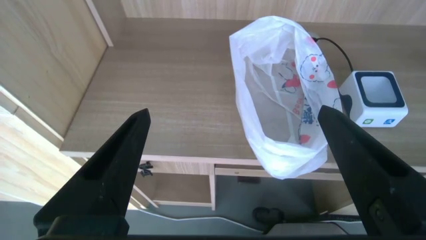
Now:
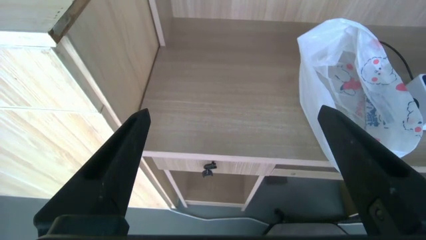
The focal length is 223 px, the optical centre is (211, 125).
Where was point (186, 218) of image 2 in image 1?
[157, 218]
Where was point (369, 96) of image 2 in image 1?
[306, 93]
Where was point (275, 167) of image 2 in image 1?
[215, 166]
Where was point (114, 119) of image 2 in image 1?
[37, 119]
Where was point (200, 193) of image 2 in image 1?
[169, 192]
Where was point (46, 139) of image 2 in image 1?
out of view
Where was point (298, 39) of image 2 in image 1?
[231, 36]
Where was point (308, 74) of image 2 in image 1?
[235, 72]
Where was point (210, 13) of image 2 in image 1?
[162, 13]
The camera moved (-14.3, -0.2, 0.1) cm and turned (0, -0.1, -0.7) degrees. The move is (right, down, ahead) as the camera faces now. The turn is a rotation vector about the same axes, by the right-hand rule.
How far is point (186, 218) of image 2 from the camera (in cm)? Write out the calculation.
Match in image 1: (157, 218)
Lens distortion: small
Without the rotation = (157, 218) rotated by (0, 0.1, 0.7) degrees = (156, 217)
Shift in x = 156 - 186 = -30 px
Pixels from centre = 156 - 211 = -55 px
Depth = (focal length · move right - pixels from centre · move ahead) / shift = (223 · (-14.3) - (-55) · 0.1) / (-30) = (-3188.9 - (-5.5)) / (-30) = -3183.4 / (-30) = 106.1 cm
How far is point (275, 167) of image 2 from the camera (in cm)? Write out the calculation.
Match in image 1: (215, 166)
Lens distortion: small
Without the rotation = (215, 166) rotated by (0, 0.1, 0.7) degrees = (215, 166)
Shift in x = 215 - 275 = -60 px
Pixels from centre = 215 - 211 = 4 px
Depth = (focal length · move right - pixels from centre · move ahead) / shift = (223 · (-14.3) - 4 · 0.1) / (-60) = (-3188.9 - 0.4) / (-60) = -3189.3 / (-60) = 53.2 cm
